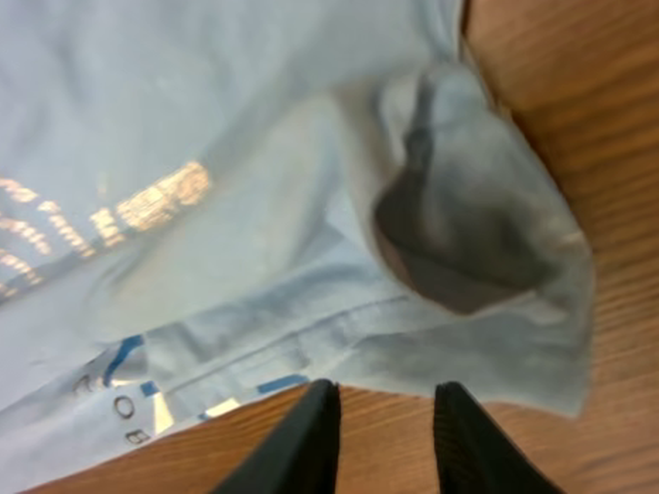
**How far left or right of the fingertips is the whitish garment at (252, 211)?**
0.05 m to the left

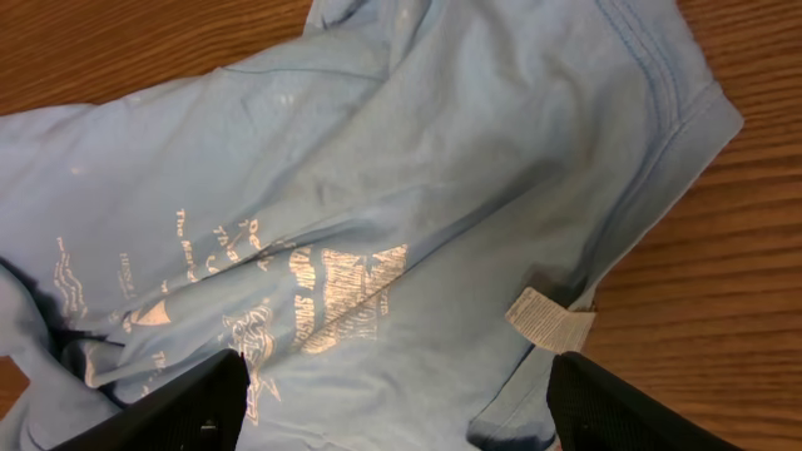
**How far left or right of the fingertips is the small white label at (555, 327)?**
0.08 m to the right

